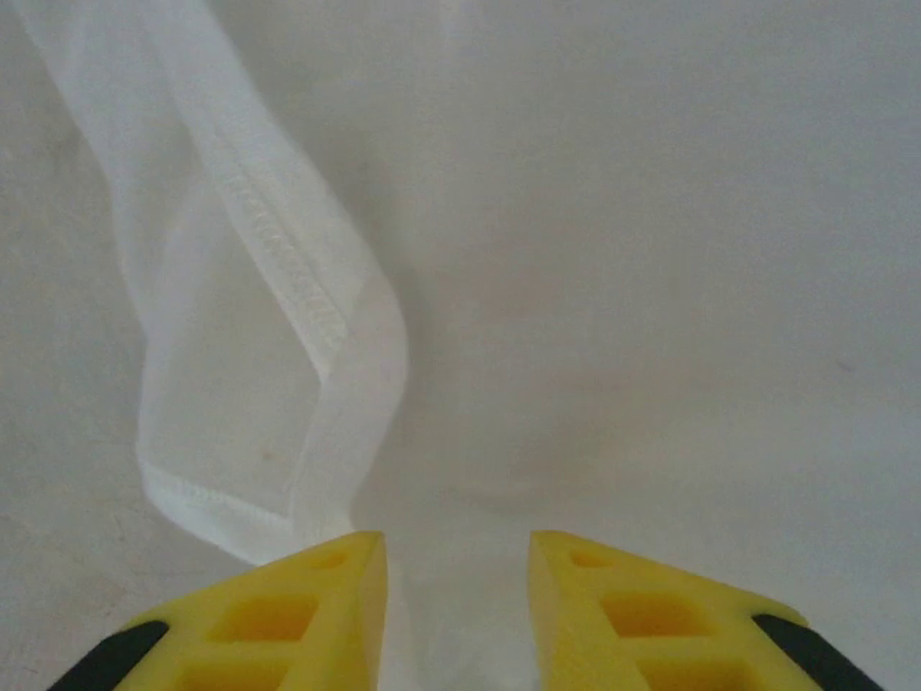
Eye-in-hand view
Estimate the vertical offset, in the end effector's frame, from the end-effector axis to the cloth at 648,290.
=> 1.5 inches up
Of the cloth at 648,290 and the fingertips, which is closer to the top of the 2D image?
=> the cloth at 648,290
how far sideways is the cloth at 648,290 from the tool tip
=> 1.3 inches to the right
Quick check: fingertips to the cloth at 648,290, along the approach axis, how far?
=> 1.0 inches
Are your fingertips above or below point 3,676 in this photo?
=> above
